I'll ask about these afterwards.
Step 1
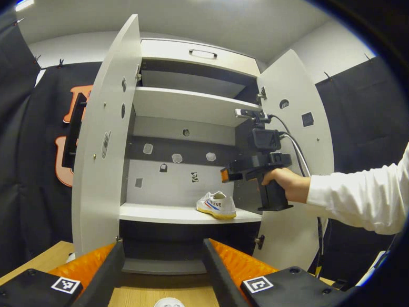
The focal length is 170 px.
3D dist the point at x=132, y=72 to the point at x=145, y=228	64.0 centimeters.
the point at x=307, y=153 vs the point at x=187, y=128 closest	The point at x=307, y=153.
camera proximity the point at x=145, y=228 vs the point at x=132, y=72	The point at x=132, y=72.
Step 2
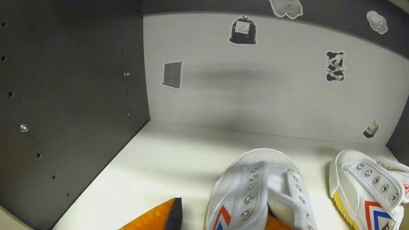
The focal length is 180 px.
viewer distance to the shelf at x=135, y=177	19.8 centimeters.
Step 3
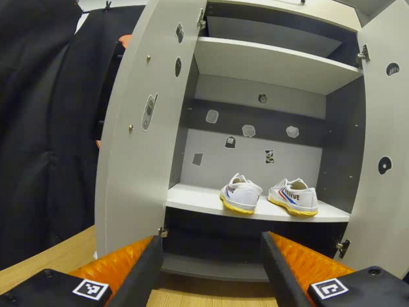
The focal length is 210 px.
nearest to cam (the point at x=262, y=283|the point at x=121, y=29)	The point at x=262, y=283.
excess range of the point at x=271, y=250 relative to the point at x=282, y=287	3.6 centimeters.
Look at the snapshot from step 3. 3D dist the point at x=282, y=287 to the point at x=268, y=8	64.8 centimeters.
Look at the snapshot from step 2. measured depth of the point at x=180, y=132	29.7 centimeters.
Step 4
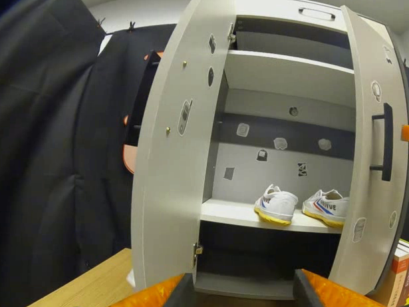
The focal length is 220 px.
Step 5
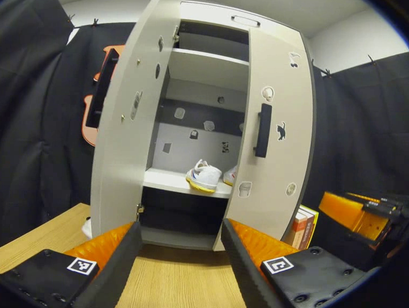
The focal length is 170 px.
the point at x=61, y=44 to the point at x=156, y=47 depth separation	26.8 centimeters.
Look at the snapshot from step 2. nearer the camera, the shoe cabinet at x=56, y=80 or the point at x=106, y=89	The shoe cabinet at x=56, y=80.
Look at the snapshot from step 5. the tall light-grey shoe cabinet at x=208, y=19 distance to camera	41.8 centimeters.
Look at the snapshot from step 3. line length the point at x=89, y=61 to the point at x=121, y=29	27.5 centimeters.
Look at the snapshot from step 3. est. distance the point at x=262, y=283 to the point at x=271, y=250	56.3 centimeters.
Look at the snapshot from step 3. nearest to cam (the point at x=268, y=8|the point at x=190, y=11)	The point at x=190, y=11.
